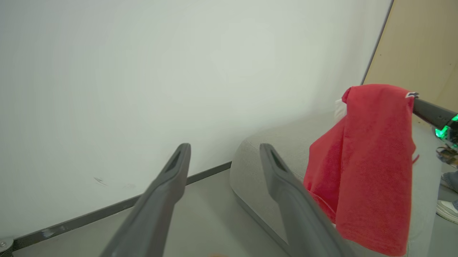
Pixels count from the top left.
When you look at this picture and think about how far things are from the camera, which would you say is nearer, the hanging red garment at (372, 160) or the seat at (253, 171)? The hanging red garment
Estimate, in the real 3D scene, the distance from the seat at (253, 171) to the hanging red garment at (372, 160). (Unit: meters) 0.404 m
Length of the hanging red garment at (372, 160)? (Unit: meters) 0.246 m
